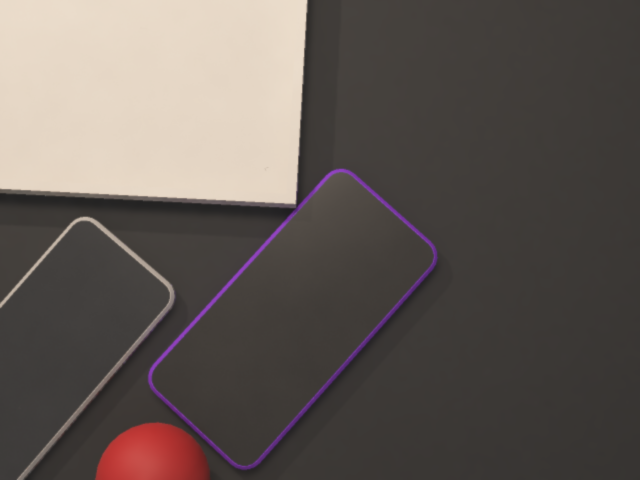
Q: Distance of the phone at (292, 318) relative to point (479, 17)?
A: roughly 0.199m
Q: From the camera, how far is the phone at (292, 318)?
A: Somewhere near 0.505m.
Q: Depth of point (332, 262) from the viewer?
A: It's roughly 0.508m from the lens.
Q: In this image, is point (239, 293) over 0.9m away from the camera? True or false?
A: False
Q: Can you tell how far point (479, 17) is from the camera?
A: Maybe 0.532m.
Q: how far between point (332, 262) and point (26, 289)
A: The distance is about 0.164m.
